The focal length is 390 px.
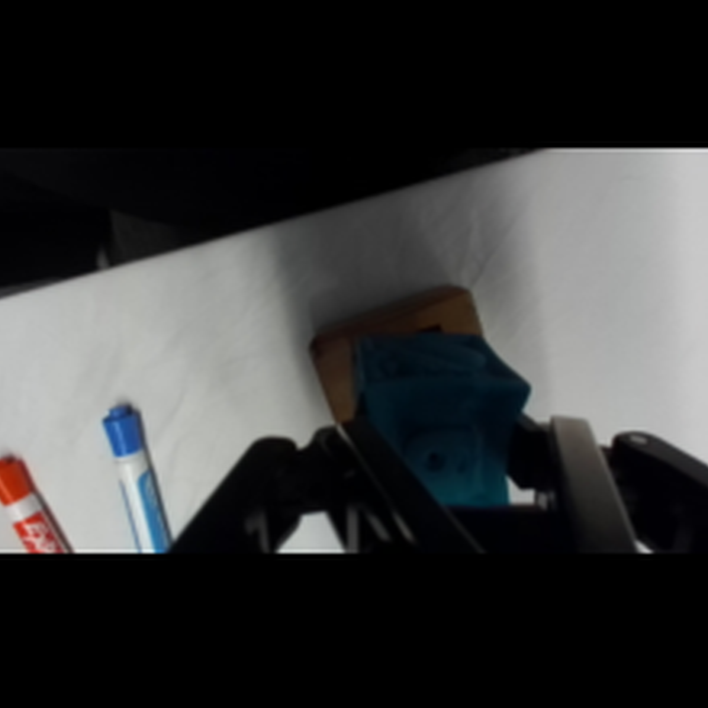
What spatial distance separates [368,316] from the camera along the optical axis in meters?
0.215

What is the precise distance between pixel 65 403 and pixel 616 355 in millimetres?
347

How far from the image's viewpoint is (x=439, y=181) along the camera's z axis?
0.726 ft

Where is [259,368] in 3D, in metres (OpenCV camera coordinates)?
(-0.059, 0.009, 0.243)

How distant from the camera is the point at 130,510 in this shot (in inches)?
9.73

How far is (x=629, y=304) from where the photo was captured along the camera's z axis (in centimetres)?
23.2

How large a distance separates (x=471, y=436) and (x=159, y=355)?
0.198 m

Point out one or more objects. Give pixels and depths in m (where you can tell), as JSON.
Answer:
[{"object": "flat orange-brown wooden block", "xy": [394, 329]}, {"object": "teal-blue blue cube", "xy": [436, 416], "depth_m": 0.128}]

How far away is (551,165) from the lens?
219 mm

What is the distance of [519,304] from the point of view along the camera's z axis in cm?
23.3

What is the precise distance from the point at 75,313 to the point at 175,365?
0.219 feet

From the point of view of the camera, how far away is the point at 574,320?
23.5 centimetres

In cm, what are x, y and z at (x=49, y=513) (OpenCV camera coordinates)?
(-20.7, 10.9, 26.4)

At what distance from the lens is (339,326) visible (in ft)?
0.691

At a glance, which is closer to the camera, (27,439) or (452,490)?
(452,490)

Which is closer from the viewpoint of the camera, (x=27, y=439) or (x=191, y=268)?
(x=191, y=268)

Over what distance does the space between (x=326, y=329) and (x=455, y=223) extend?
97mm
